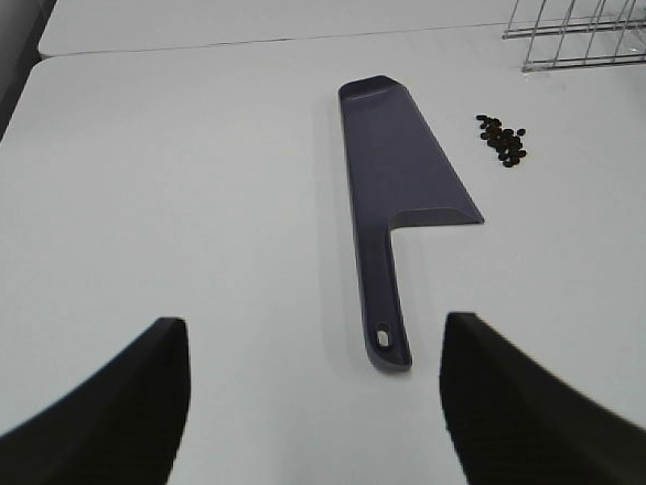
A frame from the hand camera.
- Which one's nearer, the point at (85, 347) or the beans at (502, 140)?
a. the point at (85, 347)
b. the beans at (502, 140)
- a.
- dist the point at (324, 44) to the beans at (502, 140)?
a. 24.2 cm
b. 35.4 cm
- a.
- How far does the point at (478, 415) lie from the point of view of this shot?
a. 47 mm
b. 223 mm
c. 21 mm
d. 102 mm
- d.
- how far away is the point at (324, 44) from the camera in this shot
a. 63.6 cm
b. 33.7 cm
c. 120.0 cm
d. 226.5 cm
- a.
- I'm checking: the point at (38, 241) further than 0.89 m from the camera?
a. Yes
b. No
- b.
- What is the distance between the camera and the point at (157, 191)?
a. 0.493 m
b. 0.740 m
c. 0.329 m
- a.
